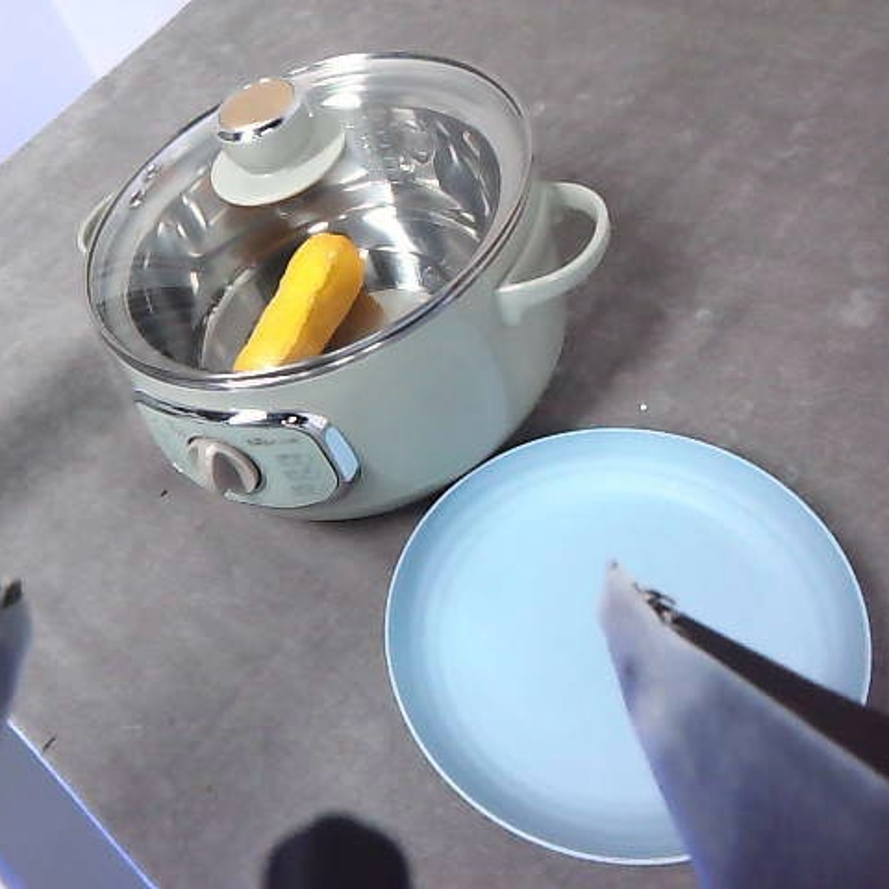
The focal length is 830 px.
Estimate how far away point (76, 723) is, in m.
0.449
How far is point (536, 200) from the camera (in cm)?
38.4
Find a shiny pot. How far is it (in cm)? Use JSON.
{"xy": [397, 152], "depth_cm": 47.1}
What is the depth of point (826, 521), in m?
0.388
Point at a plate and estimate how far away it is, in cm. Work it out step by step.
Pixel: (504, 684)
Opposite edges: (446, 780), (780, 484)
Span in the image = √((780 − 446)² + (780 − 484)²) = 446 px
Physical span ≈ 20.1 cm
Distance from the camera = focal length × physical span / span in the image = 830 × 20.1 / 446 = 37.4 cm
